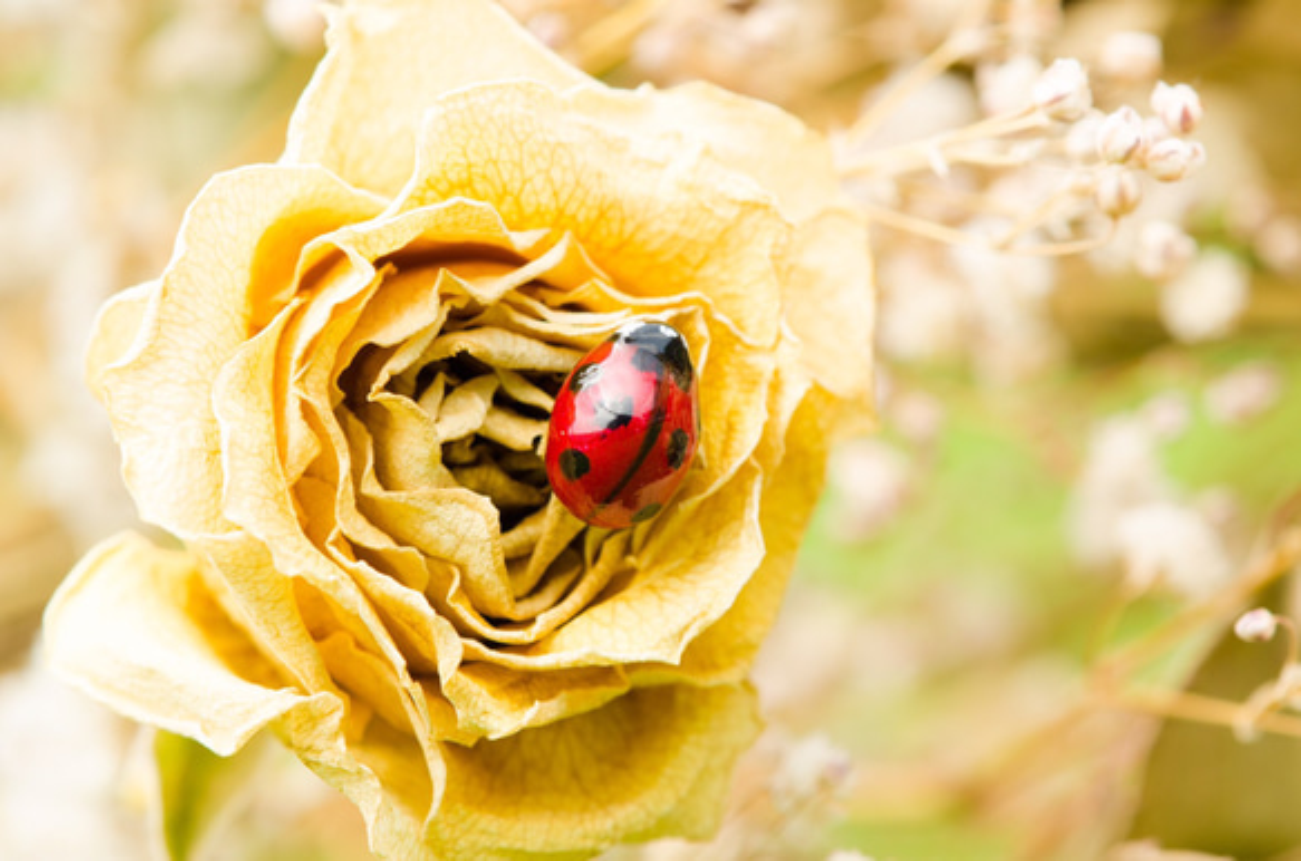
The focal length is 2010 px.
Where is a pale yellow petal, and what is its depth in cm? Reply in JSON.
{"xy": [610, 199], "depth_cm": 6.9}
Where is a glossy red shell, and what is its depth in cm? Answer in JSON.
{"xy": [625, 427], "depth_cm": 6.3}
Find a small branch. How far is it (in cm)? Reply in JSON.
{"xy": [980, 242], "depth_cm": 8.1}
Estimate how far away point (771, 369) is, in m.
0.069
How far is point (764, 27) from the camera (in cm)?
8.9
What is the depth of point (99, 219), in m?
0.101
